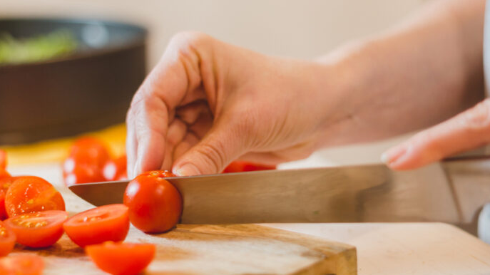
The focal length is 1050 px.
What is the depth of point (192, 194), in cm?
58.5
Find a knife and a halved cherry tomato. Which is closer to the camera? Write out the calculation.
Knife: pixel (339, 195), depth ≈ 56.9 cm
Halved cherry tomato: pixel (121, 257), depth ≈ 51.1 cm
Compare the depths: 51.1 < 56.9
Answer: halved cherry tomato
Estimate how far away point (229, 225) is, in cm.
60.0
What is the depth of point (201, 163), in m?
0.617
